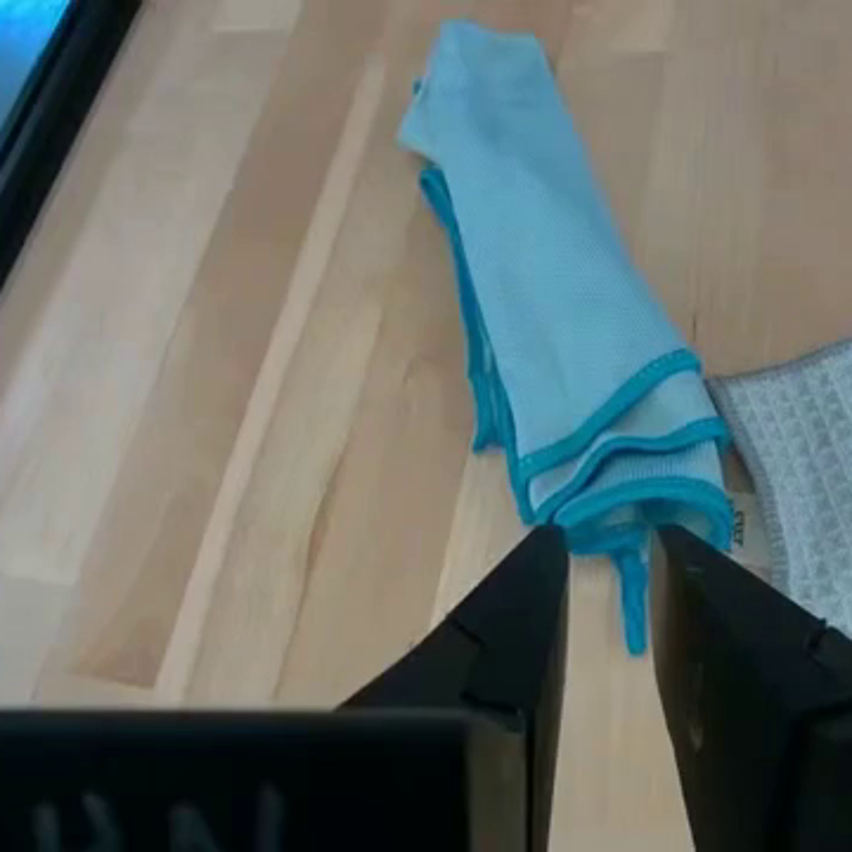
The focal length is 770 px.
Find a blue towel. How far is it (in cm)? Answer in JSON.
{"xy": [607, 427], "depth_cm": 23.7}
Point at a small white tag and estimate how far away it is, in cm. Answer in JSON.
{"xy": [749, 536], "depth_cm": 24.1}
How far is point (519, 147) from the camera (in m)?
0.29
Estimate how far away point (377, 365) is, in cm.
29.2
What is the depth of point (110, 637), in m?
0.27
